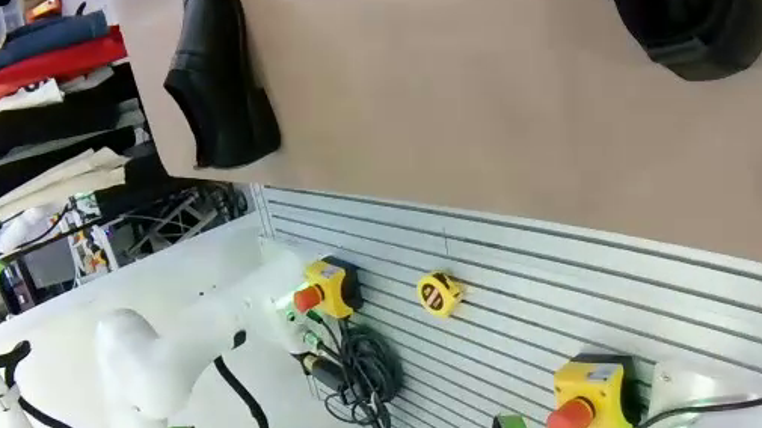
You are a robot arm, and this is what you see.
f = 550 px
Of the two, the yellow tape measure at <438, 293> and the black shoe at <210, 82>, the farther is the yellow tape measure.
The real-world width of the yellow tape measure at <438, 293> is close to 6.0 centimeters.
